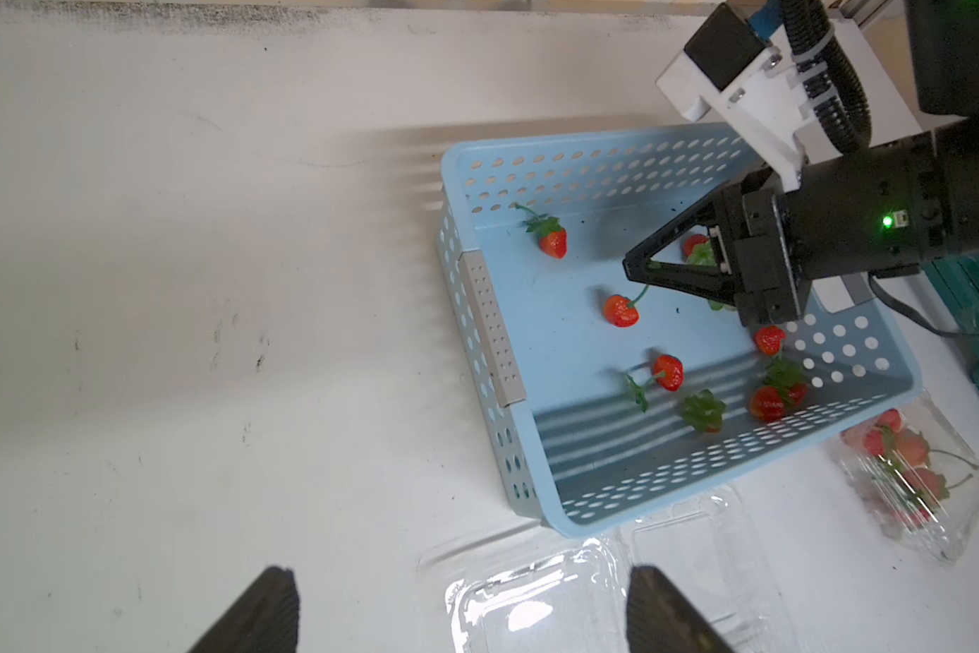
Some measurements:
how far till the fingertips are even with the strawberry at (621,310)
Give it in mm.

~256 mm

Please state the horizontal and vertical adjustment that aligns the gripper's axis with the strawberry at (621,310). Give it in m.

right: 0.118 m, down: 0.065 m

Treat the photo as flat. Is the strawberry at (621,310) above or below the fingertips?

above

